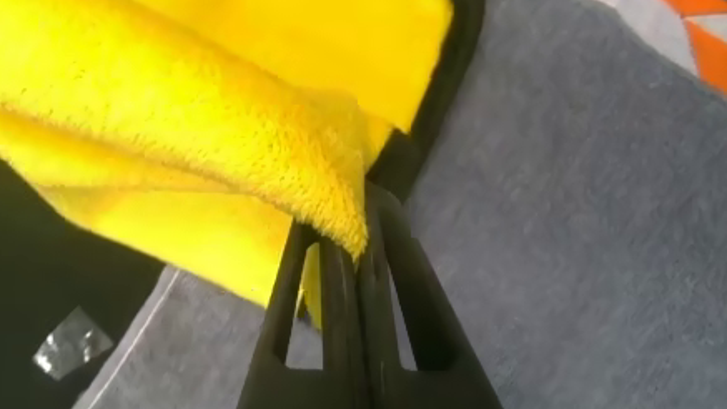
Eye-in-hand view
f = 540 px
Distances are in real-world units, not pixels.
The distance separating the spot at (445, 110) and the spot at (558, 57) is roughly five centimetres.
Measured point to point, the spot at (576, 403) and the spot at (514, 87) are thirteen centimetres apart.
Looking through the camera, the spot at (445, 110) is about twenty-one centimetres away.
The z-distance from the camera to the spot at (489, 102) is twenty-two centimetres.
